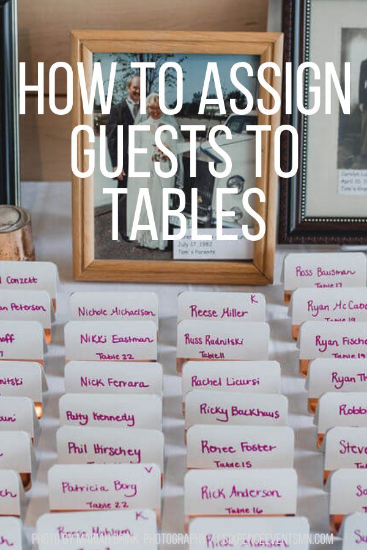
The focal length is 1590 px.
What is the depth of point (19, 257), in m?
1.707
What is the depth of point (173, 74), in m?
1.680
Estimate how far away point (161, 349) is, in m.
1.624
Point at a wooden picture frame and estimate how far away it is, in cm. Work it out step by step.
Pixel: (266, 183)
Edges: (172, 282), (180, 32)
Apparent size = √((180 - 172)² + (282 - 32)²) = 250 px
True size ≈ 26.7 cm
Depth = focal length × true size / apparent size = 1590 × 26.7 / 250 = 169.8 cm
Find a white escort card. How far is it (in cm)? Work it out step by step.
Pixel: (240, 492)
Edges: (185, 494), (295, 491)
Apparent size = √((295 - 185)² + (494 - 491)²) = 110 px
True size ≈ 9.7 cm
Depth = focal length × true size / apparent size = 1590 × 9.7 / 110 = 140.2 cm
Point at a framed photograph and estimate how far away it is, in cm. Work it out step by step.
Pixel: (128, 113)
Edges: (170, 282), (178, 32)
Apparent size = √((178 - 170)² + (282 - 32)²) = 250 px
True size ≈ 26.7 cm
Depth = focal length × true size / apparent size = 1590 × 26.7 / 250 = 169.8 cm
